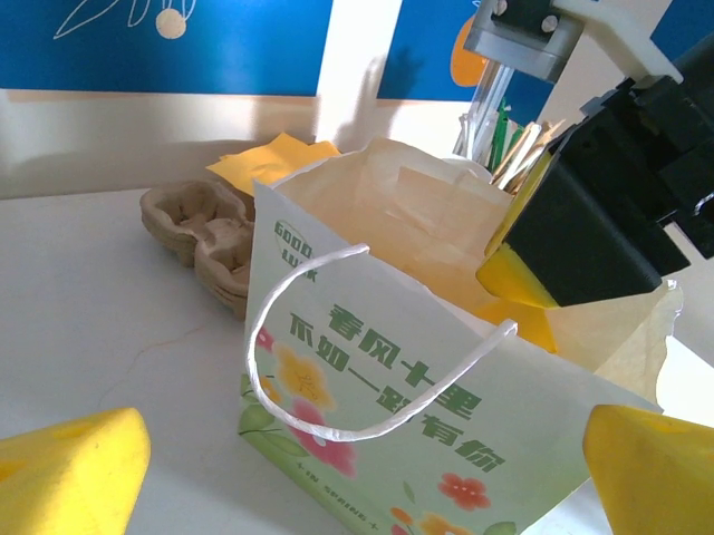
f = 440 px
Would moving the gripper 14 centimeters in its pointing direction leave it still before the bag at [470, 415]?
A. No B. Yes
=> A
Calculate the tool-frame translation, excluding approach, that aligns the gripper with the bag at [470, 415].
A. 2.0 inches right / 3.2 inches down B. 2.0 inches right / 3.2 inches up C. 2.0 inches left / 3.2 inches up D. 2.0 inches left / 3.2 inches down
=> A
